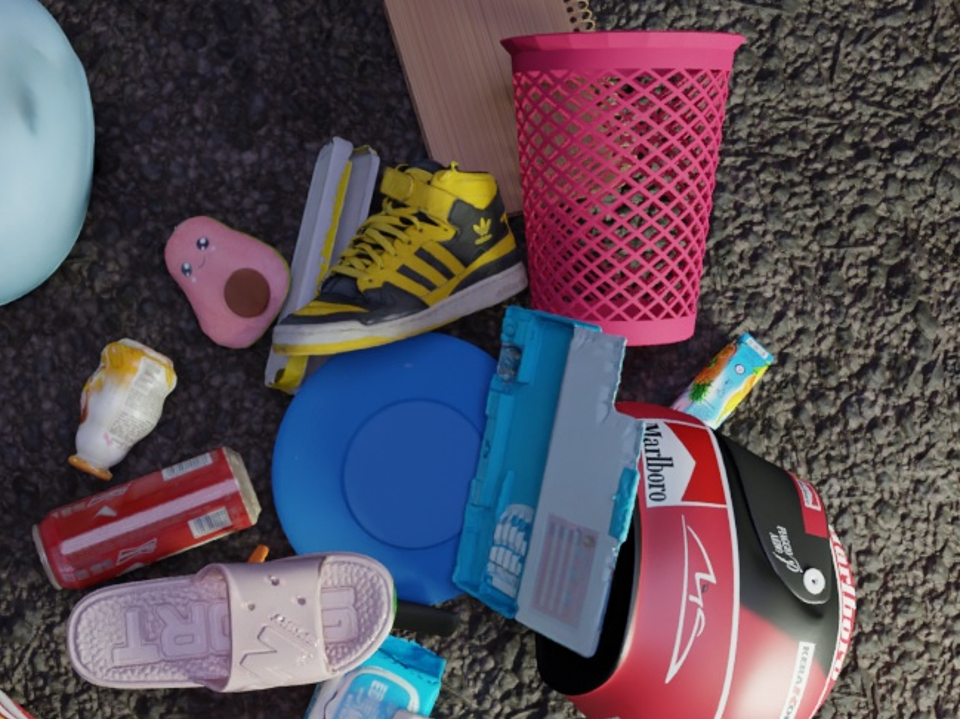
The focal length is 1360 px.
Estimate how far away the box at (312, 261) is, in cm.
109.7
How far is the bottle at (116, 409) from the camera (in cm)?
107.1
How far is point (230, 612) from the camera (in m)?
0.937
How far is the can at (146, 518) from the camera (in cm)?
106.4
